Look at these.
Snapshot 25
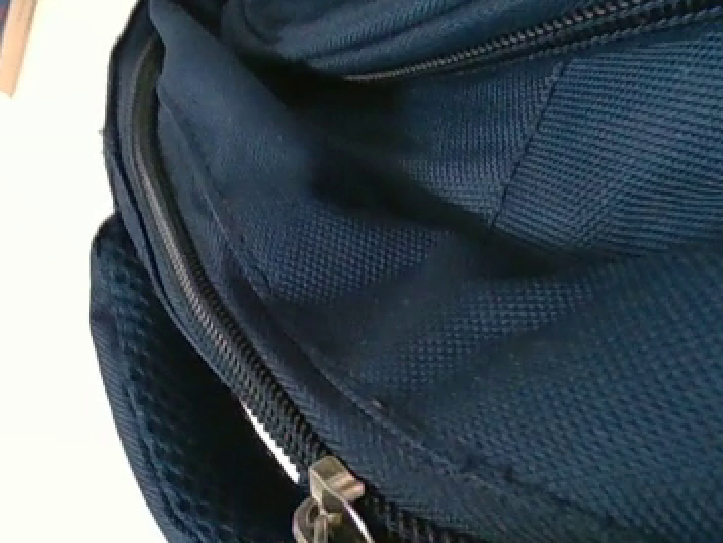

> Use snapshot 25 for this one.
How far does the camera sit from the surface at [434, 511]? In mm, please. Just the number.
77
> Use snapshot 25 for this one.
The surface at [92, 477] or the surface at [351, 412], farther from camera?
surface at [92, 477]
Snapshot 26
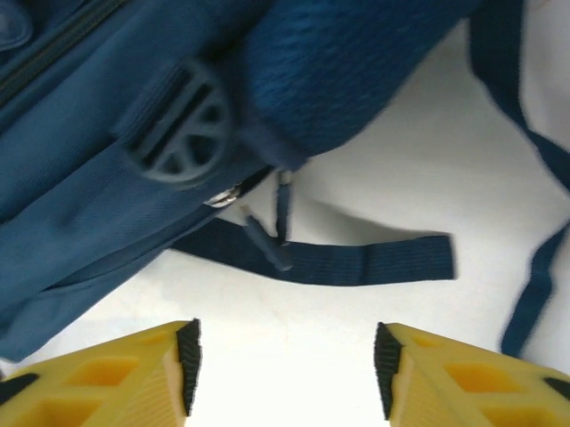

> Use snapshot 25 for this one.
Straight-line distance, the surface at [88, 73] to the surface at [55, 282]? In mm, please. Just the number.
93
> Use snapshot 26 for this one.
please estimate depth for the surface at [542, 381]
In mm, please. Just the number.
63
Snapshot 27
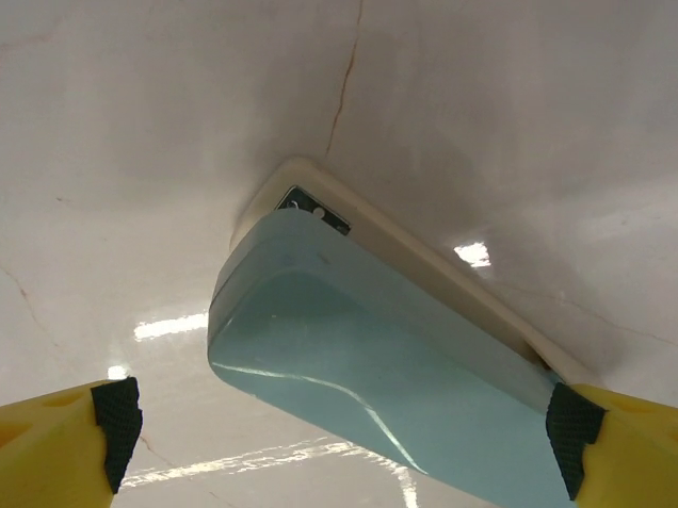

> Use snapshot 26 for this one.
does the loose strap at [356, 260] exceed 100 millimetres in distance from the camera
yes
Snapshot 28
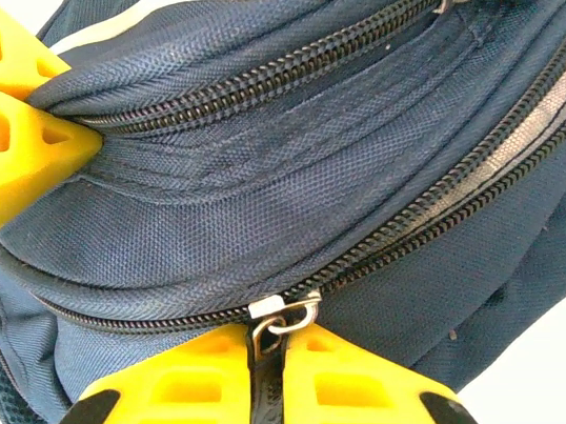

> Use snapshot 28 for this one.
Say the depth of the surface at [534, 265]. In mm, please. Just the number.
148
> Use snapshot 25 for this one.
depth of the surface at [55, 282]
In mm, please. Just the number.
326
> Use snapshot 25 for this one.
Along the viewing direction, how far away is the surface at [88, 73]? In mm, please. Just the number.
346
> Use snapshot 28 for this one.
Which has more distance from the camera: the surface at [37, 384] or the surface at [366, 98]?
surface at [37, 384]
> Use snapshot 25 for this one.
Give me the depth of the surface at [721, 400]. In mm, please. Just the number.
66
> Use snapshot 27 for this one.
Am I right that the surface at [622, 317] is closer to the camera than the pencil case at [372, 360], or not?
no
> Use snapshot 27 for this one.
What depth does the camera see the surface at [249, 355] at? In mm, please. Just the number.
83
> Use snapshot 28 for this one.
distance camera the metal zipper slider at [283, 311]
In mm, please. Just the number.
85
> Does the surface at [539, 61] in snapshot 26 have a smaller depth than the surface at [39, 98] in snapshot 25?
yes
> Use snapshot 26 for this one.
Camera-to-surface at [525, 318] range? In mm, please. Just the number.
170
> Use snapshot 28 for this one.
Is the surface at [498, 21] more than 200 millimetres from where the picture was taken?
no
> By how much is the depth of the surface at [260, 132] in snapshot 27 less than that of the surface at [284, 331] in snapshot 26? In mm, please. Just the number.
118
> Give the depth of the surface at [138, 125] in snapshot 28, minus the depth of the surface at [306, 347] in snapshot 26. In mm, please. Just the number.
-146
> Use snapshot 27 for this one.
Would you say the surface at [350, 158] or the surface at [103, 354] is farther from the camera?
surface at [103, 354]
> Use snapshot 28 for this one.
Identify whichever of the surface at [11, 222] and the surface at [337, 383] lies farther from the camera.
surface at [11, 222]
